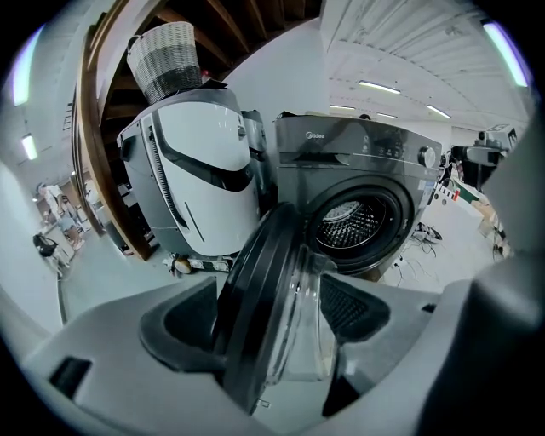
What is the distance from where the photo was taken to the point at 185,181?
486 millimetres

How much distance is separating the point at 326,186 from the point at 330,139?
5.32 inches

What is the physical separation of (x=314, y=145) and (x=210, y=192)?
17.78 inches

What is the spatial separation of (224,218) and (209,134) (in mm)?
384

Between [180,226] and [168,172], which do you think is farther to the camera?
[180,226]

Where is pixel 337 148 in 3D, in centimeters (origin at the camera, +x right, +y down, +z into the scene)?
(17.6, -17.9, 29.5)

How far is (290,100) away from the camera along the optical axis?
50.09 inches

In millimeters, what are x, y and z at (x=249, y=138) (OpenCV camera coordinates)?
(-200, -729, 1089)

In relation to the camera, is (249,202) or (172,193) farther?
(249,202)

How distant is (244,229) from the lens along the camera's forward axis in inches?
27.04

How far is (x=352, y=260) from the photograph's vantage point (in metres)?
0.515

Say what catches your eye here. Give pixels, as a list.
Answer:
- wicker basket (170, 60)
- door (255, 324)

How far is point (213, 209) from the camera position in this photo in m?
0.570

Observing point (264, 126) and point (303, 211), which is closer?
point (303, 211)

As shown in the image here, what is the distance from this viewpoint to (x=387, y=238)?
435 mm

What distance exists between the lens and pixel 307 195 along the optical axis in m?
0.390

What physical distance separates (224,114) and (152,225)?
74.9 centimetres

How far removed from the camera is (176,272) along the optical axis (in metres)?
0.816
